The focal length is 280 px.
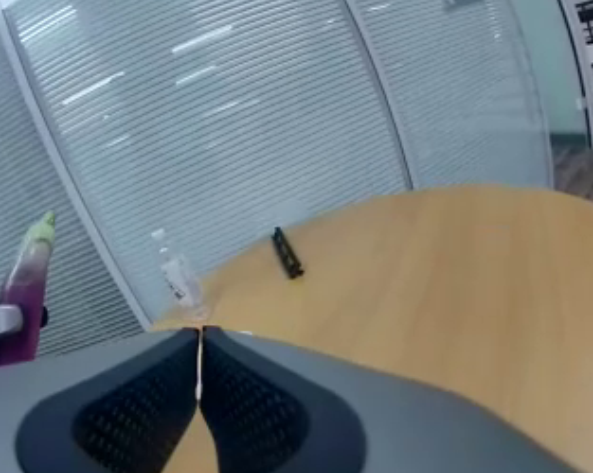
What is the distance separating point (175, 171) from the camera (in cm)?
79.7

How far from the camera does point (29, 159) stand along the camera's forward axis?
60.8 centimetres

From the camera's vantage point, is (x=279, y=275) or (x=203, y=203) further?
(x=203, y=203)

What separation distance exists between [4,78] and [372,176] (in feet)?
4.33

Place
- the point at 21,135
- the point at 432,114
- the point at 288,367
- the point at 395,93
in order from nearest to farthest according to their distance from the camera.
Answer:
the point at 288,367, the point at 21,135, the point at 395,93, the point at 432,114

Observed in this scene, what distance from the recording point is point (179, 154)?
78.7cm

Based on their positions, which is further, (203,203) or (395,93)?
(395,93)

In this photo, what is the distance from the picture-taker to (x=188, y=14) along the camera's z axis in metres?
0.68

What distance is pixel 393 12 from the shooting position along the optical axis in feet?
3.00

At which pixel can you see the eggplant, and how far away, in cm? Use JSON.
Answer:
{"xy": [25, 280], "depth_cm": 18.0}

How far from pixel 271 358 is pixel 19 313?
22.5 cm

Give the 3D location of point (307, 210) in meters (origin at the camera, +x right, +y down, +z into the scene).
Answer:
(0.040, -0.086, 0.992)

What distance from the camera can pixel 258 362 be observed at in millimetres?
87

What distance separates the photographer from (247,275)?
752 millimetres

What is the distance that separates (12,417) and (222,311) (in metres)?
0.62

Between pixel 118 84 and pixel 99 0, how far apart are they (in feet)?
0.99

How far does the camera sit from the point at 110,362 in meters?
0.07

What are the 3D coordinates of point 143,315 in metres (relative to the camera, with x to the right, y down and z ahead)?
(-0.501, 0.285, 0.871)
